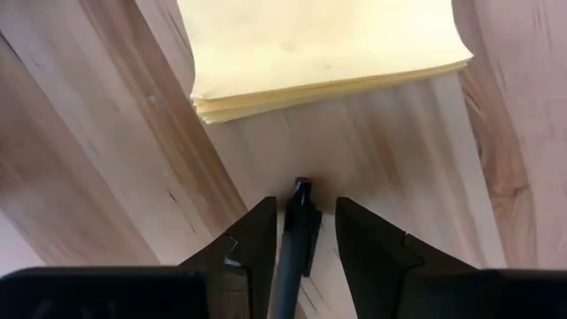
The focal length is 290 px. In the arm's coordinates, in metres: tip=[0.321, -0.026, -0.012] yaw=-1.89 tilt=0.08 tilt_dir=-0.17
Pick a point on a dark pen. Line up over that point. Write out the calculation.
Dark pen: pixel (299, 232)
Going straight down, the gripper lands at: (312, 211)
Offset right in the image ≈ -0.005 m
Offset up in the image ≈ -0.007 m
Image right, in the arm's axes = (cos(yaw), sin(yaw)) = (cos(-1.89), sin(-1.89)) = (-0.314, -0.949)
Image up, in the arm's axes = (-sin(yaw), cos(yaw)) = (0.949, -0.314)
Move = offset right × image right + offset up × image up = -0.005 × (-0.314, -0.949) + (-0.007) × (0.949, -0.314) = (-0.005, 0.007) m
Goal = tip + move = (0.321, -0.026) + (-0.005, 0.007) = (0.316, -0.019) m
Length of the move = √((-0.005)² + 0.007²) = 0.009 m
Lined up before moving (within 0.02 m)? 0.009 < 0.02, so yes
